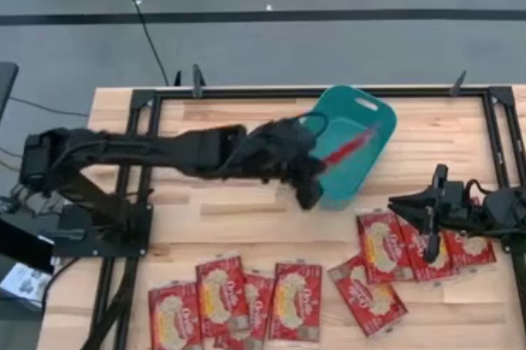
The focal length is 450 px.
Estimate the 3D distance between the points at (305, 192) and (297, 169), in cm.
5.3
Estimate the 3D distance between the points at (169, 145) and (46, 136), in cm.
19.3
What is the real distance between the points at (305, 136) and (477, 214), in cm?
32.6
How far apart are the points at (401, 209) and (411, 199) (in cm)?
2.9
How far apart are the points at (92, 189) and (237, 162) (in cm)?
30.5
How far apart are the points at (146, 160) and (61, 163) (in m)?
0.12
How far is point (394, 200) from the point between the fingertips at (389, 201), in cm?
1.2
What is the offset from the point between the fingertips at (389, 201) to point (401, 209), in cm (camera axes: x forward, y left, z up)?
-2.0, -2.0, -1.1
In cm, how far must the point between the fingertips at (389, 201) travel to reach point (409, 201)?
3.7
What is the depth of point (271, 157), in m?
0.70
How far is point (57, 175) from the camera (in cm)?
66.1
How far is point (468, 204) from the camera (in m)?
0.79
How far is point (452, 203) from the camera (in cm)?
73.6
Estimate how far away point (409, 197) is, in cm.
82.1
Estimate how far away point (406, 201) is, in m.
0.83
